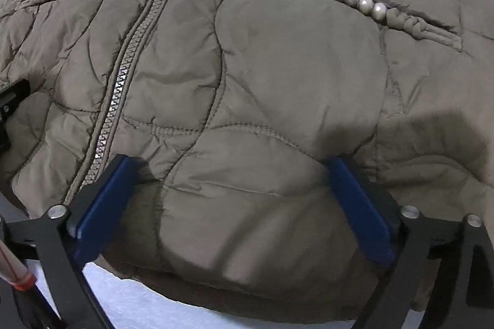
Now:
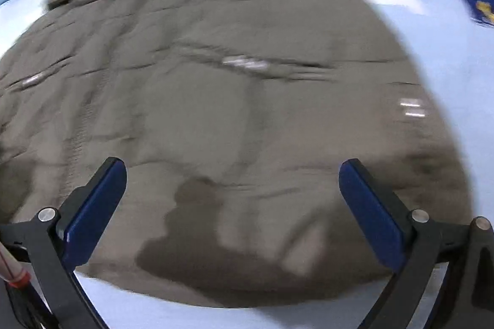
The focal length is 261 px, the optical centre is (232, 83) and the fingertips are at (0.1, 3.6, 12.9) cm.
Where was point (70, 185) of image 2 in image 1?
[103, 145]
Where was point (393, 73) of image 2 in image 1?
out of view
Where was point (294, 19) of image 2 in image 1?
out of view
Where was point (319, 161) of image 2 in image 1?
[457, 150]
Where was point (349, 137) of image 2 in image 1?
[484, 125]
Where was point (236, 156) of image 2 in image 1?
[370, 126]
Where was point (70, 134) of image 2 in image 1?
[107, 66]
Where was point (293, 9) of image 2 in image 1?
out of view
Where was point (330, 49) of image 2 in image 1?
[451, 12]
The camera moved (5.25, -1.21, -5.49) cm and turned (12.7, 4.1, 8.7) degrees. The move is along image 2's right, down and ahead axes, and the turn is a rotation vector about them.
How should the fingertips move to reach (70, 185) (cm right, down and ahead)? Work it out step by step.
In image 1: (103, 145)
Lens distortion: too large to triangulate
Depth by eye: about 15.2 cm
Right of the camera: about -11.8 cm
Down from the camera: about 7.5 cm
From the fingertips = (right, down, depth) - fingertips = (-11.8, 7.5, 15.2) - (0.1, 3.6, 12.9) = (-11.9, 3.9, 2.3) cm
Would the fingertips close on that exact spot? no
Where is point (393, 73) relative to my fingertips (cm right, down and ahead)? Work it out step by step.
In image 1: out of view, so can't triangulate
Depth by eye: about 16.7 cm
Right of the camera: about 12.0 cm
Down from the camera: about -0.7 cm
From the fingertips = (right, down, depth) - fingertips = (12.0, -0.7, 16.7) - (0.1, 3.6, 12.9) = (11.9, -4.3, 3.8) cm
Would the fingertips close on that exact spot? no
